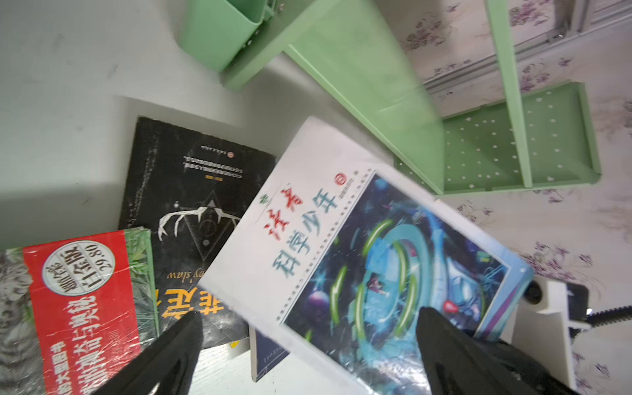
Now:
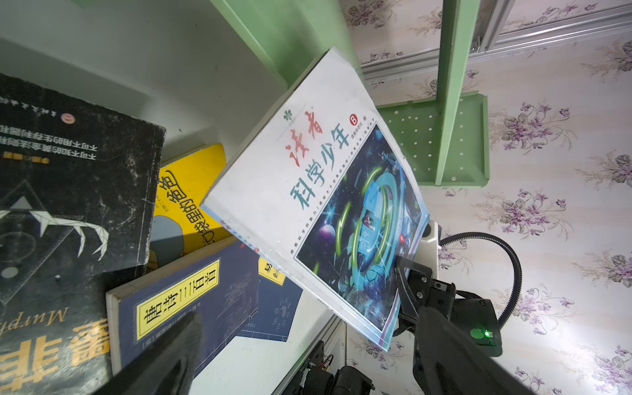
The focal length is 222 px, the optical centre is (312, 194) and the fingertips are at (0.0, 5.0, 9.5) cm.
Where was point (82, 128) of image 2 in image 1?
[236, 160]
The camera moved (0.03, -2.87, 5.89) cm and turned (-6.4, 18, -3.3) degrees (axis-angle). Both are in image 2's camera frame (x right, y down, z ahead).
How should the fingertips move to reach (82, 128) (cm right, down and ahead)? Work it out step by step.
Same point in image 1: (236, 160)
Lens distortion: small
Without the rotation = (236, 160) rotated by (6.4, -18, 3.3) degrees = (145, 117)
Disparity in x = 145 - 82 = 63 px
Pixels from centre = 145 - 312 = -167 px
Depth = (focal length · move right - pixels from centre · move ahead) / disparity = (222 · 0.03 - (-167) · 5.89) / 63 = (6.66 - (-983.63)) / 63 = 990.29 / 63 = 15.7 cm
Right of the camera ≈ -16.3 cm
Down from the camera ≈ -4.4 cm
From the fingertips = (right, down, depth) - fingertips = (-16.3, -4.4, 15.7) - (0.0, 5.0, 9.5) = (-16.3, -9.4, 6.2) cm
Is that point where the fingertips would close? no
